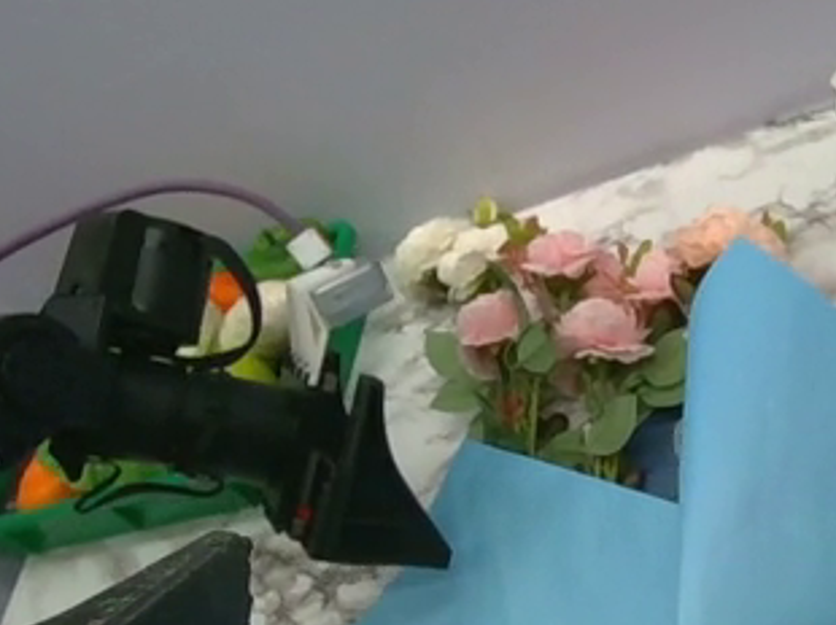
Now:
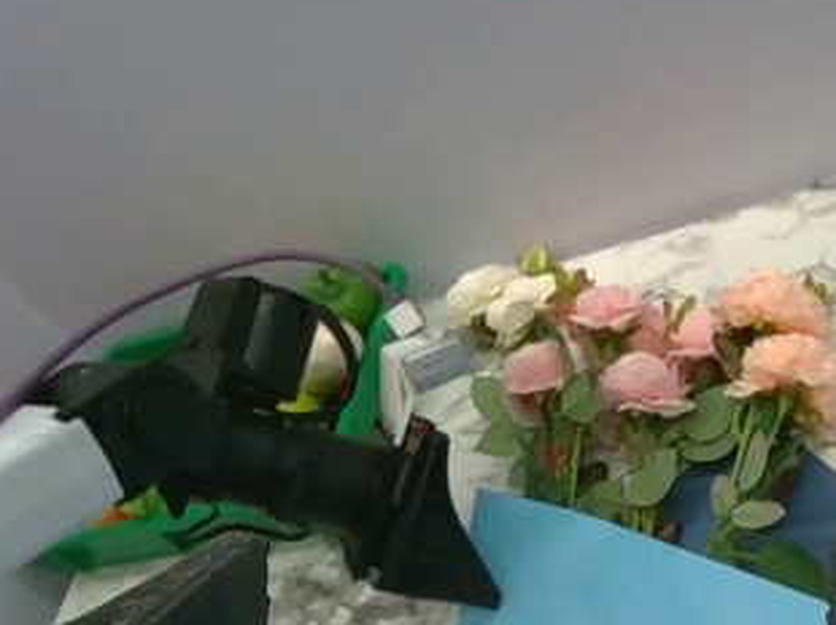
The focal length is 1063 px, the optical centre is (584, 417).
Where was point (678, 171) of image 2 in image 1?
[628, 112]
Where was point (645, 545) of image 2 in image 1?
[609, 493]
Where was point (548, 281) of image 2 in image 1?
[500, 231]
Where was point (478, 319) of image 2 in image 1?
[430, 274]
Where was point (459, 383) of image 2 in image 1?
[412, 339]
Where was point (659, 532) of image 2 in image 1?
[622, 479]
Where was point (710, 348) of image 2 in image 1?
[668, 291]
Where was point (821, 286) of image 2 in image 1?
[779, 223]
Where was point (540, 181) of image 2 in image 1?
[487, 129]
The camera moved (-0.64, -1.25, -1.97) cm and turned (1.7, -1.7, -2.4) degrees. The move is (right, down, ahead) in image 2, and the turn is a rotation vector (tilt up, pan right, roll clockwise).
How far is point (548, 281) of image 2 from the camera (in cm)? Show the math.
Match in image 1: (500, 231)
Lens distortion: small
Corrected for the turn = (500, 231) rotated by (-1.7, 1.7, 2.4) degrees = (539, 261)
Parallax in y = 261 - 281 = -20 px
Pixels from centre = 261 - 417 = -156 px
Depth = (focal length × move down - pixels from centre × move ahead) / parallax = (1063 × (-1.25) - (-156) × (-1.97)) / (-20) = (-1328.75 - 307.32) / (-20) = -1636.07 / (-20) = 81.8 cm
